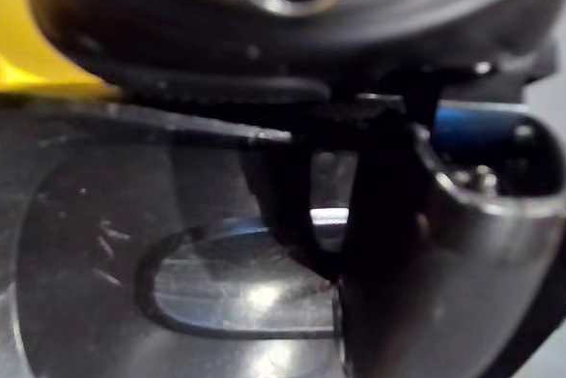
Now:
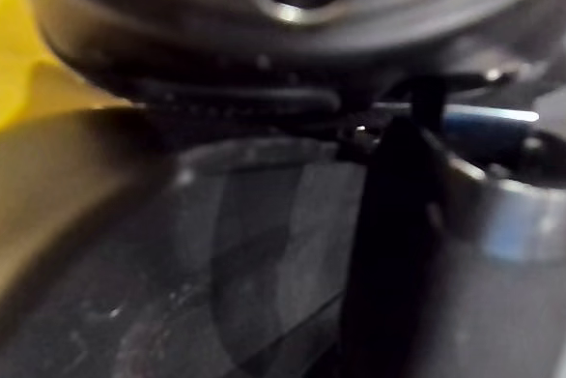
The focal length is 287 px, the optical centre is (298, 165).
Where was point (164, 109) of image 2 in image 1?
on the gripper
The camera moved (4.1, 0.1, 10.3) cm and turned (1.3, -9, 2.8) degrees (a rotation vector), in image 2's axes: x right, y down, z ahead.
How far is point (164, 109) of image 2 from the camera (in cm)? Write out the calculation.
Same point in image 1: it moves with the camera, so can't triangulate
Estimated depth ≈ 6.9 cm
